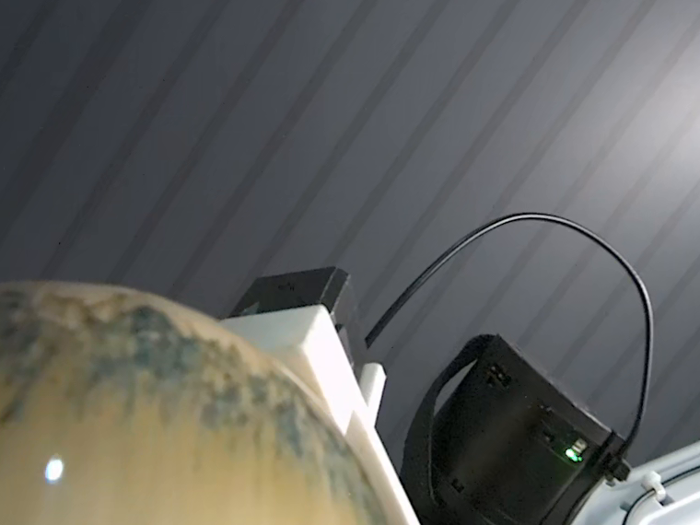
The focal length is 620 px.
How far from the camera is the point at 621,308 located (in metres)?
0.688

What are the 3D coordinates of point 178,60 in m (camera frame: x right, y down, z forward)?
(-0.166, -0.185, 0.627)

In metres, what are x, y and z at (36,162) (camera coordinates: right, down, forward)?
(-0.308, -0.092, 0.643)

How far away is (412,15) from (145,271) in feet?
1.205

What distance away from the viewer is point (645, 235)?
66.9cm

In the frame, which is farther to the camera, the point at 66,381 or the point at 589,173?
the point at 589,173

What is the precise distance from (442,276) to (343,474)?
0.608 m

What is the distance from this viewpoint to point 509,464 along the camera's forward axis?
226 mm

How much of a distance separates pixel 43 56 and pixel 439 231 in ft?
1.387

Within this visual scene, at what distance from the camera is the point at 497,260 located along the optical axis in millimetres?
671

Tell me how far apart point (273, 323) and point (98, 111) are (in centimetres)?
55.4

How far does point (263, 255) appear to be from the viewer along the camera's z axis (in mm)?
664

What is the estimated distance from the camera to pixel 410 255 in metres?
0.667

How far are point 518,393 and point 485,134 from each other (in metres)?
0.460

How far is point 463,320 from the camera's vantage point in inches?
26.86

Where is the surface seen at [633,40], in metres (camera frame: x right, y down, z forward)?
(0.298, -0.217, 0.631)

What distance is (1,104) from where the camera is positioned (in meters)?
0.632

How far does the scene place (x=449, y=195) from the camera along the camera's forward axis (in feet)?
2.153

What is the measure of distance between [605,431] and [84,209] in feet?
1.875
